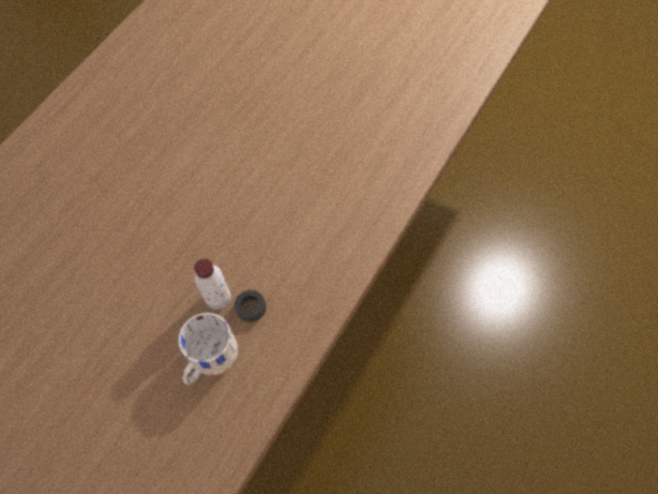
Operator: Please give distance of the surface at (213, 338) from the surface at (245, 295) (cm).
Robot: Approx. 9 cm.
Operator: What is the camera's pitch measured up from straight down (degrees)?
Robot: Approx. 29 degrees.
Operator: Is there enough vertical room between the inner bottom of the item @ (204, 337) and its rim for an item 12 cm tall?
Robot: No.
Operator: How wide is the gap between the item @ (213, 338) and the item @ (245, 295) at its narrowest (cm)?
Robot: Approx. 3 cm.
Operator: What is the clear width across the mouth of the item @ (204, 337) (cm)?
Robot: Approx. 8 cm.
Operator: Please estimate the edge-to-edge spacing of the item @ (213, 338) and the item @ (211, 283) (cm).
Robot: Approx. 4 cm.
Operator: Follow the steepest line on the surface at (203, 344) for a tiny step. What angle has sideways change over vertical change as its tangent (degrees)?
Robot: Approx. 90 degrees.
